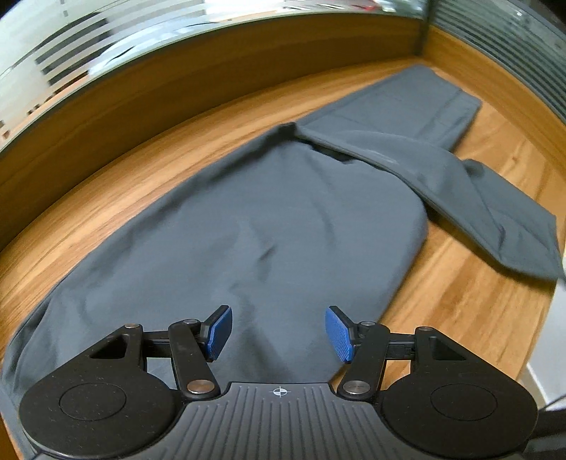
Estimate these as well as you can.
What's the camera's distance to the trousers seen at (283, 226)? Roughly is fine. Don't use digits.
ten inches
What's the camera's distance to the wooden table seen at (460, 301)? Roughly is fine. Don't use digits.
nine inches
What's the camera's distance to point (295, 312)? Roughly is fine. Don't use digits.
eight inches
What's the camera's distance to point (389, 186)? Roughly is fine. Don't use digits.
eleven inches
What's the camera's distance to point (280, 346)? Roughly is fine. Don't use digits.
eight inches
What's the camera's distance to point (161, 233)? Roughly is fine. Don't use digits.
ten inches
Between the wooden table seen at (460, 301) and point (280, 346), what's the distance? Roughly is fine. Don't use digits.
seven inches
